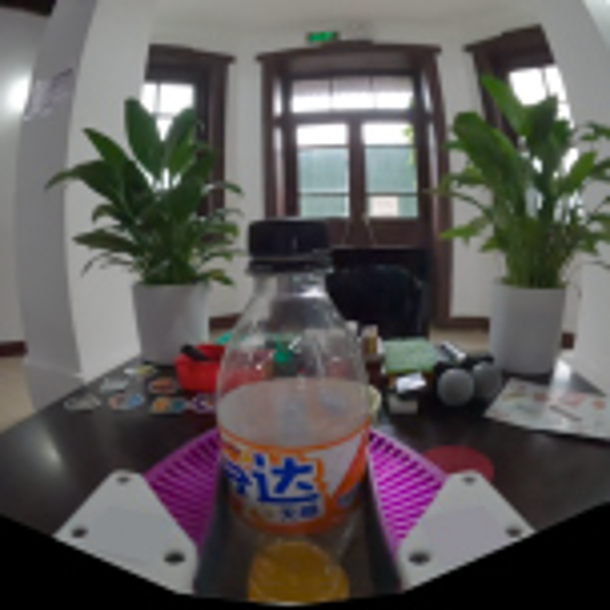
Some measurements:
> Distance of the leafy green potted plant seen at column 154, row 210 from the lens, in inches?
It's 22.6 in away.
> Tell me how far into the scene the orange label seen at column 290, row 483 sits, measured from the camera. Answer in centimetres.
Looks like 9.7 cm.
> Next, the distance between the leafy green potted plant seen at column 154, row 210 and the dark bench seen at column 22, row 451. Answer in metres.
roughly 0.461 m
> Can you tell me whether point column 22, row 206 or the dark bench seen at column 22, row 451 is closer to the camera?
Looks like the dark bench seen at column 22, row 451.
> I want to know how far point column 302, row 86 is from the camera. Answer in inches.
About 135.2 in from the camera.
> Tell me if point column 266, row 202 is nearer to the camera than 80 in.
Nope
